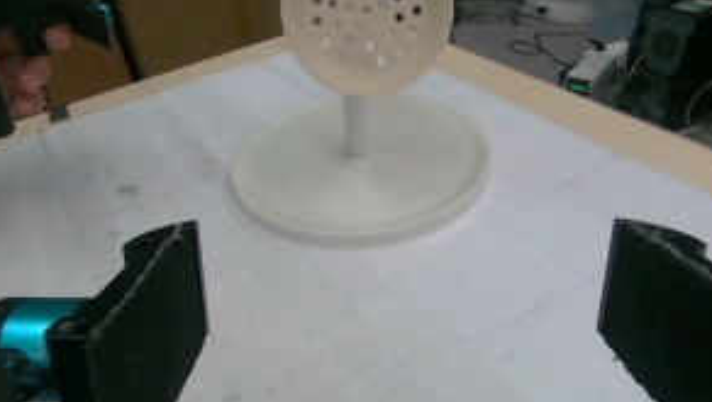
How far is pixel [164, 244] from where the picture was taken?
0.088 meters

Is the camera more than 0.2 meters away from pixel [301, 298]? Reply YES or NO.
YES

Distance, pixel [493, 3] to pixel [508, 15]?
0.171 meters

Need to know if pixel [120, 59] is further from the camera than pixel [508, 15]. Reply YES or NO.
NO

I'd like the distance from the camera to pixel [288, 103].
0.541 meters

